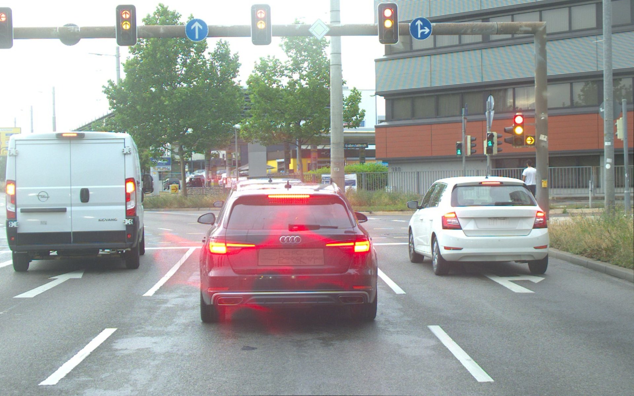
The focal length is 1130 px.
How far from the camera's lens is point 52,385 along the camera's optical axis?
8.11 m

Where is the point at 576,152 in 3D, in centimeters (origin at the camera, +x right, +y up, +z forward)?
(1373, 217, 5934)

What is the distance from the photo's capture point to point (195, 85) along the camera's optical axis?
58.1m

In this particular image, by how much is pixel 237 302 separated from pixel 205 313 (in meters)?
0.32

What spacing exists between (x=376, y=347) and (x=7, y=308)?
475cm

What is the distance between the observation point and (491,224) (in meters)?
16.1

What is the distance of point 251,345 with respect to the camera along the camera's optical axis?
10380mm

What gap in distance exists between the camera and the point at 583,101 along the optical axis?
59235 mm

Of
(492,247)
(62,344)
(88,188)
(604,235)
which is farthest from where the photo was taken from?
(604,235)

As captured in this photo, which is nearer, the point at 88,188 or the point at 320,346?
the point at 320,346

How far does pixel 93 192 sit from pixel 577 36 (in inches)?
1780

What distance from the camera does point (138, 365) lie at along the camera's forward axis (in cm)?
890

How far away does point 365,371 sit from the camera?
8.66 meters

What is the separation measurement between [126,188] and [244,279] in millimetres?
7556

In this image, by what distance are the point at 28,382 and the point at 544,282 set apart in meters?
9.15

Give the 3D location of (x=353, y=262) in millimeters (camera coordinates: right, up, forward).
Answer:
(364, -647, 10685)

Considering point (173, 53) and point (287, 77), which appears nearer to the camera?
point (287, 77)

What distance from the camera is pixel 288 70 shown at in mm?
53855

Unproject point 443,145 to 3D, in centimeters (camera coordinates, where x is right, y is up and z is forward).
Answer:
(744, 277, 6522)

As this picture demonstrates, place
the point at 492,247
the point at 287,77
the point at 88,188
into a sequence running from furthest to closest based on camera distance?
the point at 287,77
the point at 88,188
the point at 492,247

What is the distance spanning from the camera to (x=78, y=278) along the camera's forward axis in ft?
55.7

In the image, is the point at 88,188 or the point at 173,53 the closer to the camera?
the point at 88,188

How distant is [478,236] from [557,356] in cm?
686
